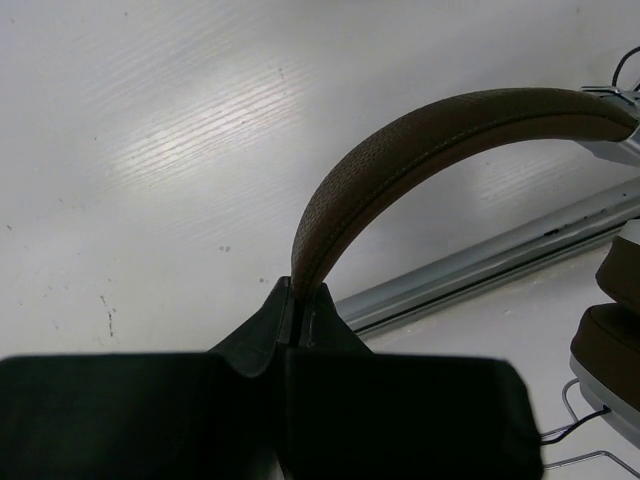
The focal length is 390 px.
The distance between the lens and the headband located at (440, 130) is 10.3 cm.
The distance between the lens and the point at (178, 321) is 34.4 cm.
The distance between the lens and the point at (308, 110) is 28.8 cm.
The distance between the lens and the point at (456, 192) is 31.0 cm.
